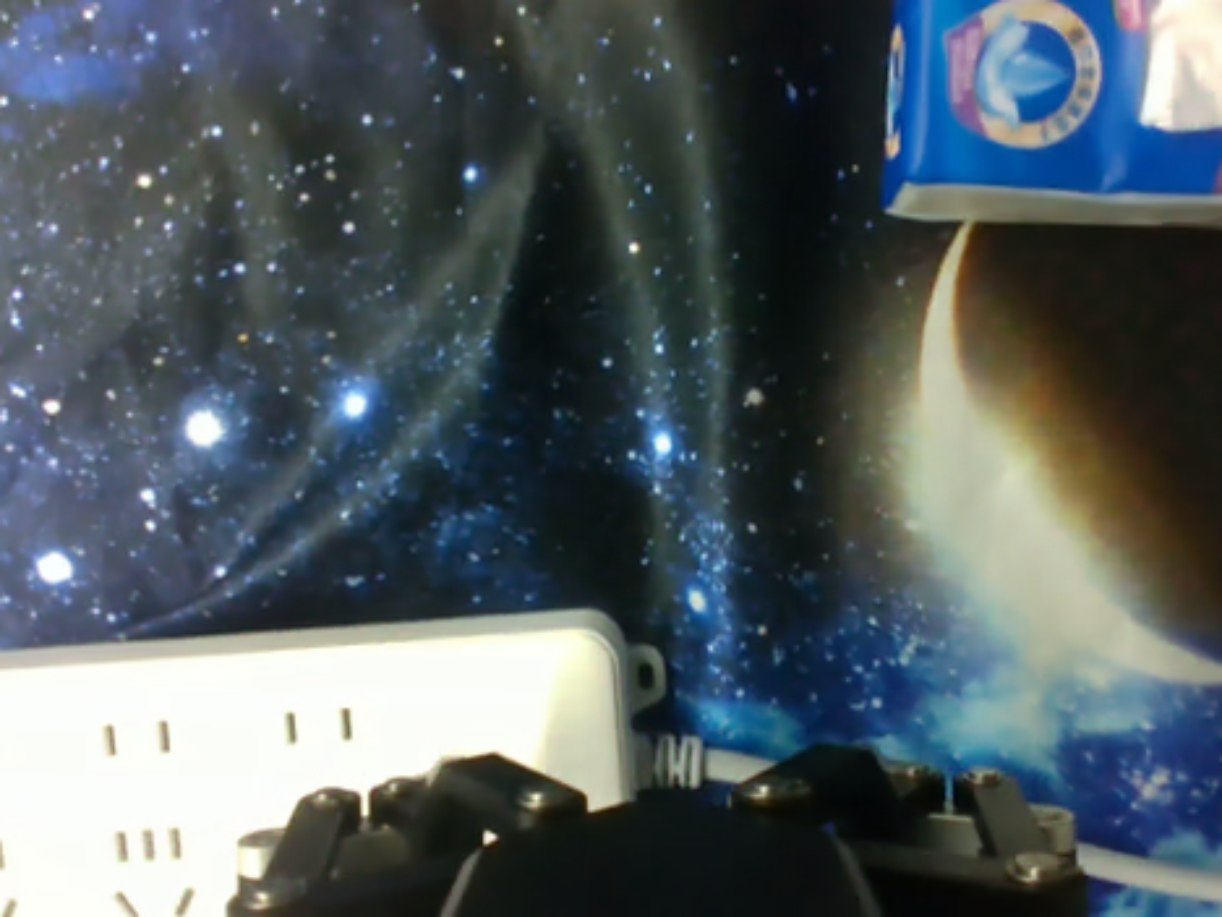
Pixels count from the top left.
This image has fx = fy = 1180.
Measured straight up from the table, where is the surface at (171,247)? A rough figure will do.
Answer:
About 0 centimetres
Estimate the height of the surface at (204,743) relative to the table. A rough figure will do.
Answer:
About 3 centimetres
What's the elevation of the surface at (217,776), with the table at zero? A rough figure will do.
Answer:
About 3 centimetres
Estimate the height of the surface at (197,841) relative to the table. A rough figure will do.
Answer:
About 3 centimetres
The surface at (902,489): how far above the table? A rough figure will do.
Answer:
About 0 centimetres
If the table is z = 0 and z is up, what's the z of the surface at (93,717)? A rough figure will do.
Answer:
About 3 centimetres
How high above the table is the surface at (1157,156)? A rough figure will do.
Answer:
About 4 centimetres
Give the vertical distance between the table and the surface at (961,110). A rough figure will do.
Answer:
About 4 centimetres
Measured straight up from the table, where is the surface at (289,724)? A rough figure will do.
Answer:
About 3 centimetres
